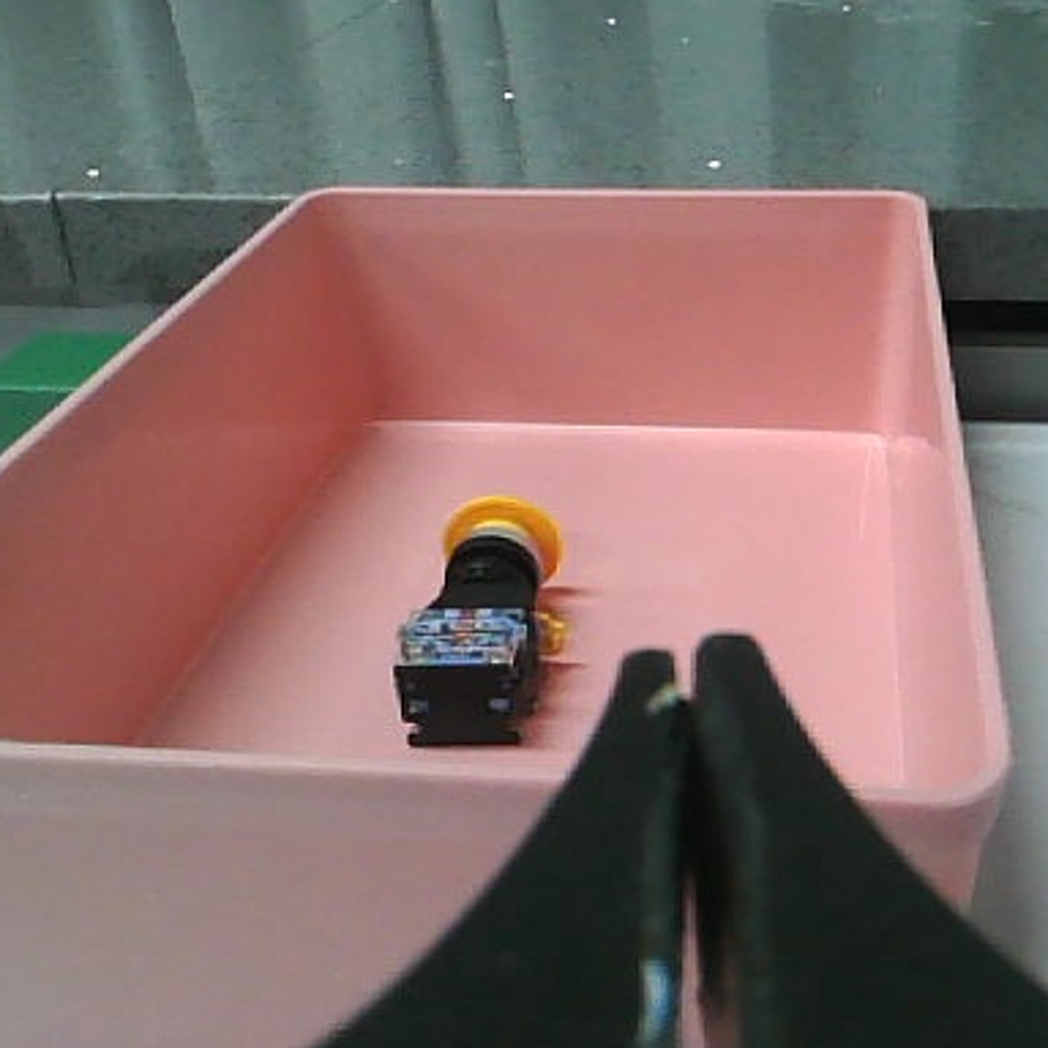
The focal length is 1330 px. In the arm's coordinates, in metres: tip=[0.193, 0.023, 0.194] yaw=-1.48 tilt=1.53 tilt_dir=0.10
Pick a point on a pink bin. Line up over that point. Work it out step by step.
Pink bin: at (135, 820)
Going straight down, the gripper lands: below the image
Offset right in the image ≈ -0.108 m
Offset up in the image ≈ 0.095 m
Image right, in the arm's axes = (cos(yaw), sin(yaw)) = (cos(-1.48), sin(-1.48)) = (0.091, -0.996)
Image up, in the arm's axes = (-sin(yaw), cos(yaw)) = (0.996, 0.091)
Move = offset right × image right + offset up × image up = -0.108 × (0.091, -0.996) + 0.095 × (0.996, 0.091) = (0.085, 0.116) m
Goal = tip + move = (0.193, 0.023) + (0.085, 0.116) = (0.278, 0.139) m
Length of the move = √(0.085² + 0.116²) = 0.144 m
Lined up before the move (within 0.02 m)? 0.144 ≥ 0.02, so no
